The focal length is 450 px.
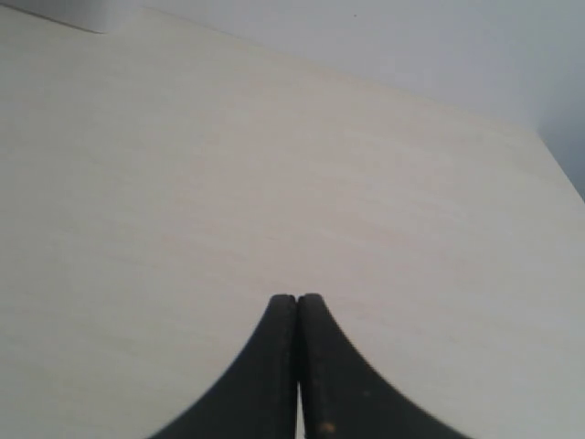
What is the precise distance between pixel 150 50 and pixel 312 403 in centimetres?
54.1

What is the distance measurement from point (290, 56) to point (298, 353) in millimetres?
605

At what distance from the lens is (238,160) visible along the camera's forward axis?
1.410ft

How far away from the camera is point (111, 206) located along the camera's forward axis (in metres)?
0.34

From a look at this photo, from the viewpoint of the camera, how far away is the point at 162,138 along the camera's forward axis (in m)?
0.42

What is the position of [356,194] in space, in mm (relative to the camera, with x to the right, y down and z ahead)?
(64, -8, 445)

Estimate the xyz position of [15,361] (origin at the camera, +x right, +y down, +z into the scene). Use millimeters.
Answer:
(-145, 84, 239)

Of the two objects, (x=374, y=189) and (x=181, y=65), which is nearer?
(x=374, y=189)

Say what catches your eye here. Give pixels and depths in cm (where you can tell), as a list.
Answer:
- white container [68,10]
- table [540,138]: 71.8 cm

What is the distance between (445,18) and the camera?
61.1 centimetres

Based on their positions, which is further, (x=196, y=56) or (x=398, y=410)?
(x=196, y=56)

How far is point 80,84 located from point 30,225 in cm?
19.4

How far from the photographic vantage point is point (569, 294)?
0.42 metres

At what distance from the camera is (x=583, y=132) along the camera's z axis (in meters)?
0.70

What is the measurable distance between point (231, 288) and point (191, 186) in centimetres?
10.9

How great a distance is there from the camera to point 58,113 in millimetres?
403

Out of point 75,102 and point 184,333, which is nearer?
point 184,333

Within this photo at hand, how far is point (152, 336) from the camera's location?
0.890 feet
